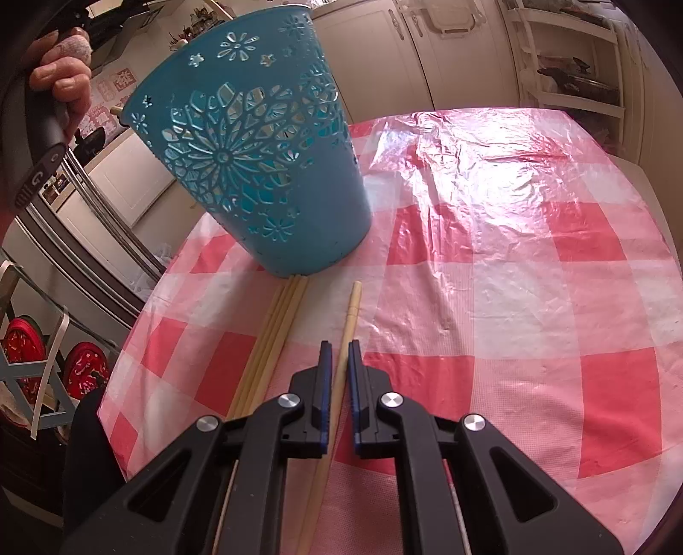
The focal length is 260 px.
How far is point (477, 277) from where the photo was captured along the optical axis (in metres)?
0.129

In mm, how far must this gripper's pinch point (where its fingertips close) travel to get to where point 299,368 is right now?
27

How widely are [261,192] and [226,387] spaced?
0.389 feet

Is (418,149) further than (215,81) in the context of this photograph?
Yes

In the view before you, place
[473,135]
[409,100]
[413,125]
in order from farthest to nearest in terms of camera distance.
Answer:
1. [409,100]
2. [413,125]
3. [473,135]

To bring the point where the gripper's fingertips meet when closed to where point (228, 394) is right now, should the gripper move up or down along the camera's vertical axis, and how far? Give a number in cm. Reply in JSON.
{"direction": "down", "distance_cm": 3.1}

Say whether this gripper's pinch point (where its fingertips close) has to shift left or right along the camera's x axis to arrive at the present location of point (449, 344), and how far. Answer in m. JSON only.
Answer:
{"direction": "right", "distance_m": 0.049}

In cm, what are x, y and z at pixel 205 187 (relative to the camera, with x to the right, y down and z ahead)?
(-7.3, -5.3, 12.1)

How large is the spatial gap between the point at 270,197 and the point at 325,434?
115mm

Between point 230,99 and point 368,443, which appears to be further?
point 230,99

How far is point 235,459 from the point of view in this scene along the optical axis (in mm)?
61

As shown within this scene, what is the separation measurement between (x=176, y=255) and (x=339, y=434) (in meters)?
0.312

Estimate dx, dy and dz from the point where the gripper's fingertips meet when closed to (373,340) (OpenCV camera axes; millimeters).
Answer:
(15, -9, 2)

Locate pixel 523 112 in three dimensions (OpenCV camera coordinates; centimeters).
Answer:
(23.0, -21.8, 21.4)

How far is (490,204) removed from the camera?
0.155 meters

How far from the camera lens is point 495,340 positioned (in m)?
0.104

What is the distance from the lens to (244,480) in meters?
0.044

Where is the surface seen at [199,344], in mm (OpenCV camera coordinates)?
(-110, 46, 181)

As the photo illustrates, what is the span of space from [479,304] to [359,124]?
334 millimetres

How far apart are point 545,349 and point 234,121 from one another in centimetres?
17.3

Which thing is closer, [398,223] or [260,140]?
[260,140]

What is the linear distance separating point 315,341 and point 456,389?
0.262 ft

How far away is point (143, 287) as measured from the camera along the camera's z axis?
0.710 metres

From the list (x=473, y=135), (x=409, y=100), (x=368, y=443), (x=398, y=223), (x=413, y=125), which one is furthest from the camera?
(x=409, y=100)

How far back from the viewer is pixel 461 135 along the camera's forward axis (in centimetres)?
22.2

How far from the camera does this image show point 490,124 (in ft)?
0.718

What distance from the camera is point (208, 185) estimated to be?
119 millimetres
